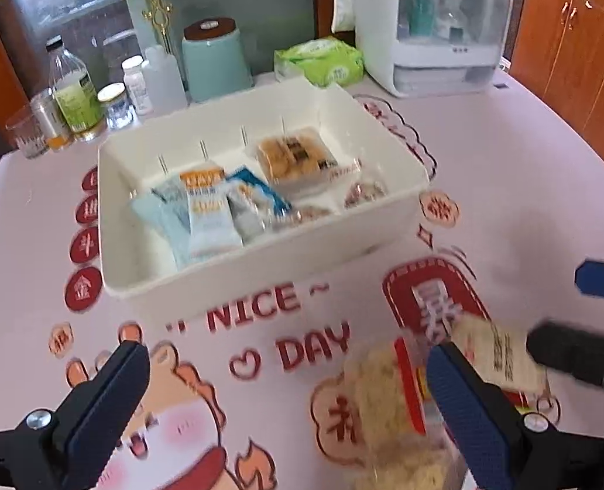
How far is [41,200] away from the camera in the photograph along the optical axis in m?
0.467

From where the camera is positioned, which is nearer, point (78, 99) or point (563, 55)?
point (78, 99)

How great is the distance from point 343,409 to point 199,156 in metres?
0.370

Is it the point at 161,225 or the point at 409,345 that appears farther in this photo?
the point at 161,225

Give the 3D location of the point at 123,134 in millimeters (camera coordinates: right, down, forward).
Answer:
(-225, -141, 401)

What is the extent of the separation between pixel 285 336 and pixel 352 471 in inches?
5.56

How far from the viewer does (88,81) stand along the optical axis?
1.614ft

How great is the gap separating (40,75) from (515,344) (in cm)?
85.1

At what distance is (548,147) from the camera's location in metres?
0.502

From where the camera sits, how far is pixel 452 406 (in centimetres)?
9.2

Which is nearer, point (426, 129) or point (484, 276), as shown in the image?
point (484, 276)

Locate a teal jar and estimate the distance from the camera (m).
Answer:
(219, 58), 0.512 m

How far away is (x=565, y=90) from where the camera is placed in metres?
1.509

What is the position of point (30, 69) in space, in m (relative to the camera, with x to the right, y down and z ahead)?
(-0.517, -0.341, 0.483)

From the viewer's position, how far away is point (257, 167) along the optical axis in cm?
47.1

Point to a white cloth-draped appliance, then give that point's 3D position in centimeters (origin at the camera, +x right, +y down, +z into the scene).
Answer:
[437,25], at (22.9, -36.2, 48.6)

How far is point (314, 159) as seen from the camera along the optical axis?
0.414 metres

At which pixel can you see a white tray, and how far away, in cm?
(261, 269), 32.4 cm

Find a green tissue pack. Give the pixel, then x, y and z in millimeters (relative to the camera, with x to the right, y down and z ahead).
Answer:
(318, 61), at (31, -304, 544)

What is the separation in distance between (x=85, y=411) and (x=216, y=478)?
242 mm

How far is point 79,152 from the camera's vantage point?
0.535m
